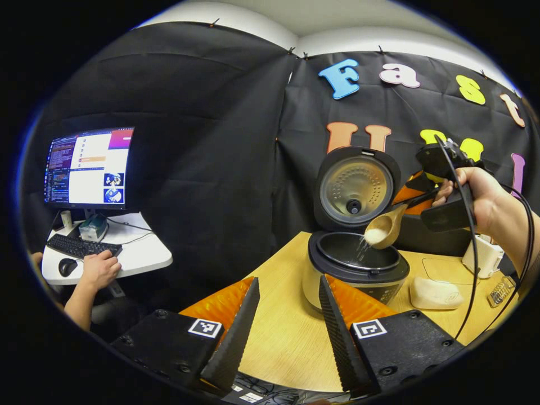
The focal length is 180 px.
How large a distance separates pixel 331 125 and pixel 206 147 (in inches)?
24.77

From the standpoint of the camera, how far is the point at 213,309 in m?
0.088

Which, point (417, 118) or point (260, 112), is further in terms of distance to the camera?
point (260, 112)

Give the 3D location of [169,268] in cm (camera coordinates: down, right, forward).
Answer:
(39.0, -55.8, 79.0)

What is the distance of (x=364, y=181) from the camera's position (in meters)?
0.405

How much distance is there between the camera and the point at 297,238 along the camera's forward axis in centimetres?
80.0

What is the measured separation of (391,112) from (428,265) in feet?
2.643

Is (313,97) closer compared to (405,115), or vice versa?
(405,115)

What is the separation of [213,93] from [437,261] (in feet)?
4.455

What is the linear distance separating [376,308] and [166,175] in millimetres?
879

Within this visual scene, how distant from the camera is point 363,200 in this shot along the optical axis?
0.431m

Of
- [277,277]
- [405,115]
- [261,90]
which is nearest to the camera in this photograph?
[277,277]

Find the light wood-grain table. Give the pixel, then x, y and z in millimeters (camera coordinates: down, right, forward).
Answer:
(284, 332), at (283, 17, 257)

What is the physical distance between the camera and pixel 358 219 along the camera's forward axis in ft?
1.451

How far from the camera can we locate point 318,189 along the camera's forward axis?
1.462 feet

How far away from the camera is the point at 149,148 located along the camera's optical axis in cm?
63.6

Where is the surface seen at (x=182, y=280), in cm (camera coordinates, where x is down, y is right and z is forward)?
(49.0, -51.2, 83.4)

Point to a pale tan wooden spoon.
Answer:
(386,226)

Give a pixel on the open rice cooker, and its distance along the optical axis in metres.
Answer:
(356, 269), 0.266 metres

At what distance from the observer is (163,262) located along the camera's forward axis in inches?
15.36
